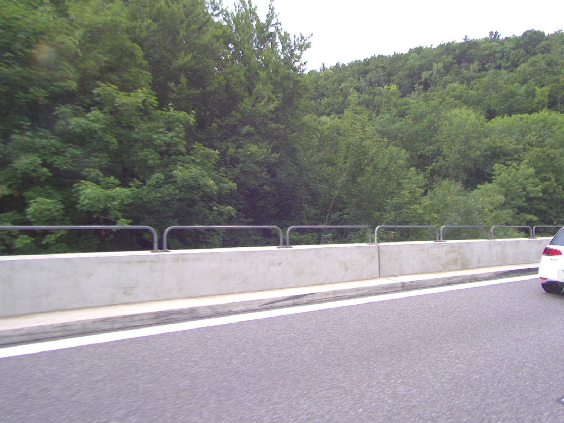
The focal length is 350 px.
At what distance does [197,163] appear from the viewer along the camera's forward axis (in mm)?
9375

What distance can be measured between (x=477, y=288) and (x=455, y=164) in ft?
168

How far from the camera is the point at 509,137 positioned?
57827 millimetres

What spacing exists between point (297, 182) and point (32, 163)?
12.6 meters

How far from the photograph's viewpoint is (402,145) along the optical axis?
67617mm

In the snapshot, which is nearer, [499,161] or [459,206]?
[459,206]

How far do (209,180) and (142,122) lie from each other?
2.15 m

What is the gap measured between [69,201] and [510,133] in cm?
6317

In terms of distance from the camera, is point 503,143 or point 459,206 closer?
point 459,206

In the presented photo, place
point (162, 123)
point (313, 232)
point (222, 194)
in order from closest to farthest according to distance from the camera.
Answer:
point (162, 123) → point (222, 194) → point (313, 232)

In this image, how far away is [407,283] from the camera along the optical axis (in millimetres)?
7378

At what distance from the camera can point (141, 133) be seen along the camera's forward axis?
8.39 meters

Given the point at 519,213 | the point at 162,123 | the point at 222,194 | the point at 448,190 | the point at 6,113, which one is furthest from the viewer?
the point at 519,213

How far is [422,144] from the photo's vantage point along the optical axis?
60.1 m

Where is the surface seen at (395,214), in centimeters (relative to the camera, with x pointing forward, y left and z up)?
(1291, -417, -11)

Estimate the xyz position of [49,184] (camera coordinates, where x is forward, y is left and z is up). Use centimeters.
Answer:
(746, 508, 56)

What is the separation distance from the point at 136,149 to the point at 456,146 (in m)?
51.8

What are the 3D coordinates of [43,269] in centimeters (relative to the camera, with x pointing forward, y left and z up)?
(456, 319, -75)

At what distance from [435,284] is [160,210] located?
22.1 ft

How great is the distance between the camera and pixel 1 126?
709 centimetres

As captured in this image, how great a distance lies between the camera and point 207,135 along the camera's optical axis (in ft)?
45.8

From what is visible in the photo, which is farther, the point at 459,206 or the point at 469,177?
the point at 469,177

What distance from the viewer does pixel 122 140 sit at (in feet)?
27.5
